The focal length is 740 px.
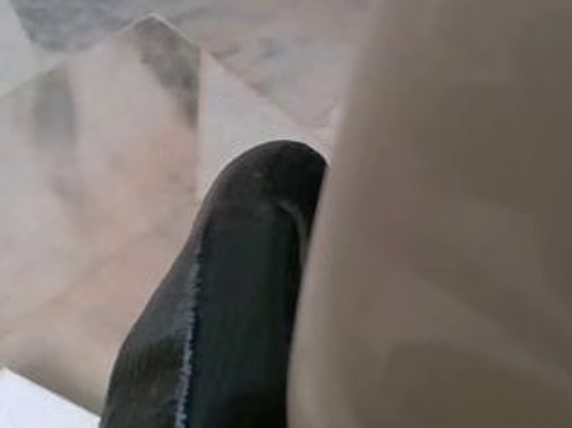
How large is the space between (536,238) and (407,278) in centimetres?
1.4

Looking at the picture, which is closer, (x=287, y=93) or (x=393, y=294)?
(x=393, y=294)

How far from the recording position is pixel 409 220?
76 millimetres

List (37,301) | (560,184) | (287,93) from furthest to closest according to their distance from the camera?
(287,93)
(37,301)
(560,184)

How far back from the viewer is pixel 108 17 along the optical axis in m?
1.040

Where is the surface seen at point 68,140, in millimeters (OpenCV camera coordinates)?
(-275, -94, 923)

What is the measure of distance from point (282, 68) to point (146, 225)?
0.298 metres

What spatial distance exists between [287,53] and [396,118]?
3.146 ft

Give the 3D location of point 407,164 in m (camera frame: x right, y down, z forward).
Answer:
(0.012, -0.005, 0.074)

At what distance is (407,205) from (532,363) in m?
0.020

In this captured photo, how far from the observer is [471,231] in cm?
7.2

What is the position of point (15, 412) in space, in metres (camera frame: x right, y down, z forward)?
(-0.254, 0.186, 0.698)

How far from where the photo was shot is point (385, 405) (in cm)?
8.2

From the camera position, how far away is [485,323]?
7.4 cm

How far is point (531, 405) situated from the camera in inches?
2.94

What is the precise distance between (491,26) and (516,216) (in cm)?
1.8

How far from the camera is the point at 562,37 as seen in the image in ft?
0.203

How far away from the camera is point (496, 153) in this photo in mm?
68

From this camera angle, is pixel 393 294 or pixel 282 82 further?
pixel 282 82

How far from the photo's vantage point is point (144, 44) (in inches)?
39.89

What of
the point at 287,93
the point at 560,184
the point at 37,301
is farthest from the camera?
the point at 287,93

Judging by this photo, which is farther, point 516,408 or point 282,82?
point 282,82

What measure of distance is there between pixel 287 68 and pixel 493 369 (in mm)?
945
